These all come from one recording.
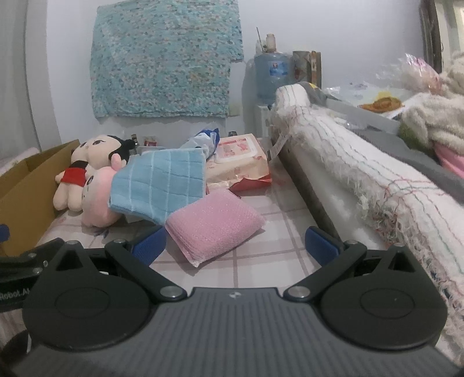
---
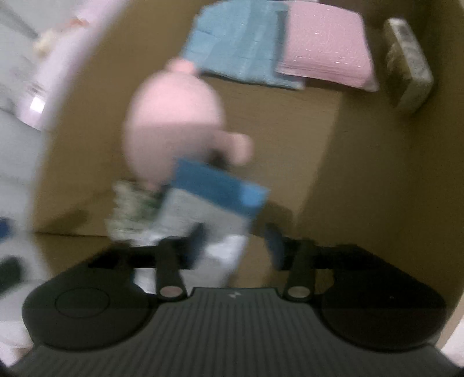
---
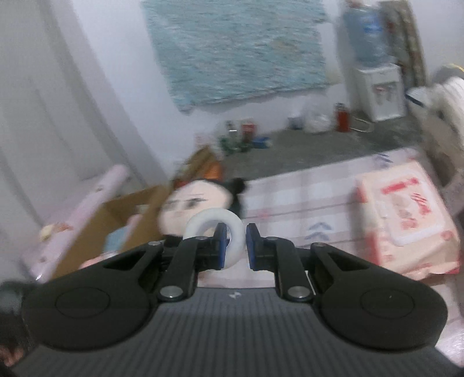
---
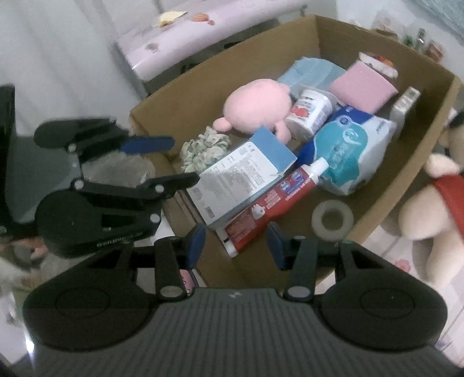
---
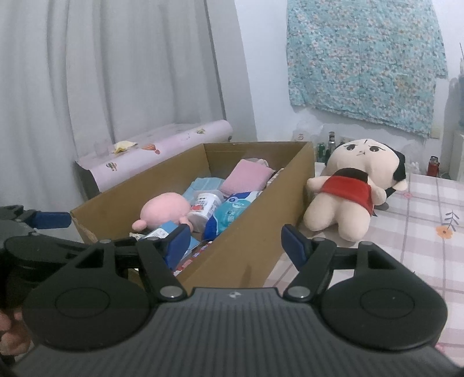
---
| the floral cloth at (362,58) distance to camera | 1.165 m. |
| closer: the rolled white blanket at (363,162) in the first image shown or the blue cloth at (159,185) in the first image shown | The rolled white blanket. |
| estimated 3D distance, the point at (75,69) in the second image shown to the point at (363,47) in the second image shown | 0.217 m. |
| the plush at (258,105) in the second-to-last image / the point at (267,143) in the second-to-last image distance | 0.057 m. |
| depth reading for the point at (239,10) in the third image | 1.226 m. |
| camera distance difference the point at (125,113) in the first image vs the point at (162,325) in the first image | 1.594 m. |
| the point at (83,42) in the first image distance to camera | 1.182 m. |
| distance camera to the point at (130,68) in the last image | 1.119 m. |
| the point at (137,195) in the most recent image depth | 0.366 m. |
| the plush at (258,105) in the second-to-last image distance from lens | 0.279 m. |
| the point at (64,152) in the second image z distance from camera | 0.104 m. |
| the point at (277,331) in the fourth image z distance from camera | 0.039 m. |
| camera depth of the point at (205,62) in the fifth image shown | 1.401 m. |
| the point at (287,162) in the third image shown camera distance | 1.336 m. |
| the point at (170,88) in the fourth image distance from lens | 0.259 m. |
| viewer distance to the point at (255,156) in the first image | 0.411 m. |
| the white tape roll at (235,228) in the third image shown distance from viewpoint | 0.122 m. |
